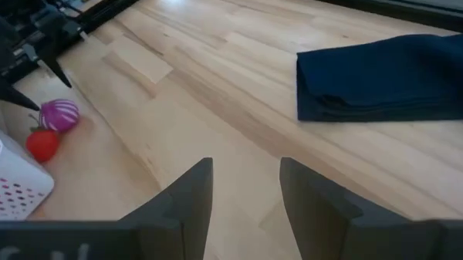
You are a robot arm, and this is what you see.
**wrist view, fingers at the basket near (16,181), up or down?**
Down.

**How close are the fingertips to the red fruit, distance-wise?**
About 0.366 meters.

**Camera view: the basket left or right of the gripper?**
Left.

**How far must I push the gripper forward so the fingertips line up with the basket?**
About 0.141 meters.

